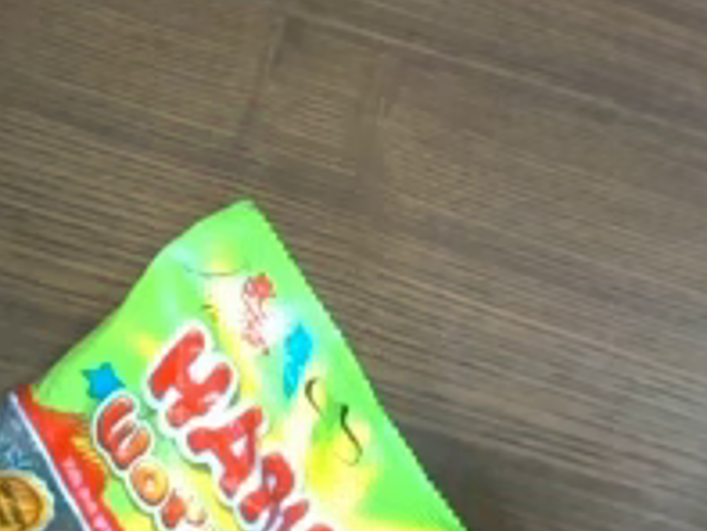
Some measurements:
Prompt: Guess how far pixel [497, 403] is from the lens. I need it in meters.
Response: 0.362

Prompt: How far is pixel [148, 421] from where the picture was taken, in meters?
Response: 0.285

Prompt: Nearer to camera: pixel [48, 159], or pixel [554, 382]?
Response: pixel [48, 159]

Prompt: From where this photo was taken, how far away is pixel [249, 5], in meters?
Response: 0.342

